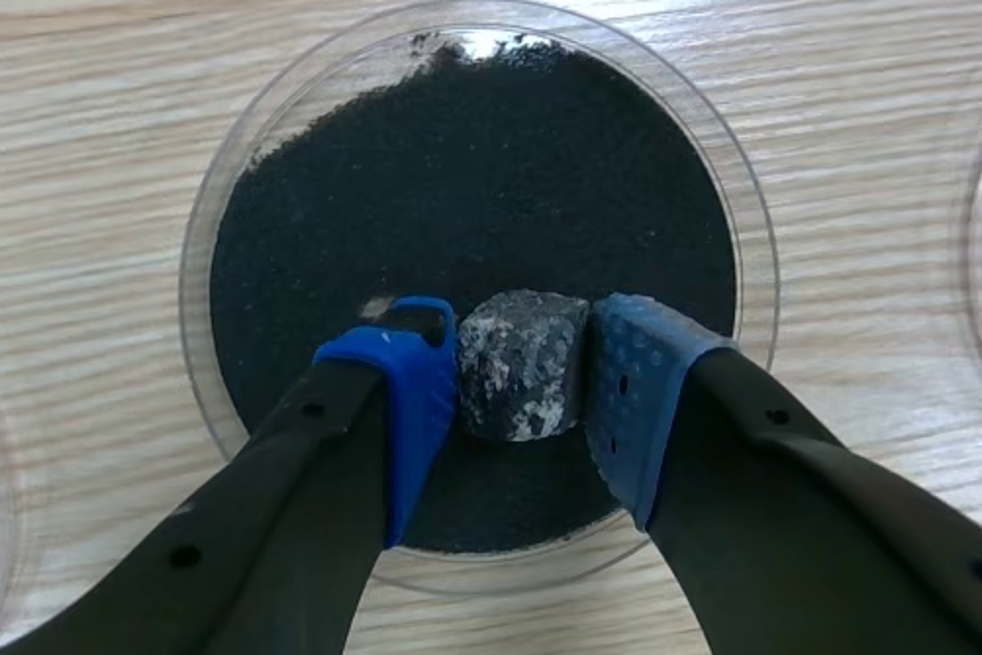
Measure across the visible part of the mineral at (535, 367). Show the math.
True span ≈ 2.2 cm
Opposite edges: (459, 361), (580, 371)
Span in the image = √((580 - 459)² + (371 - 361)²) = 121 px
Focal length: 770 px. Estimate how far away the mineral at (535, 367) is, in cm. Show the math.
Distance = focal length · true span / span in the image = 770 · 2.2 / 121 = 14.0 cm
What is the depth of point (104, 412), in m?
0.132
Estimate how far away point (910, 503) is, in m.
0.079
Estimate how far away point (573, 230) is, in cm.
13.0
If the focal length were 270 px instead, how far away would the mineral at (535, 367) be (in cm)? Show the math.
Distance = focal length · true span / span in the image = 270 · 2.2 / 121 = 4.9 cm
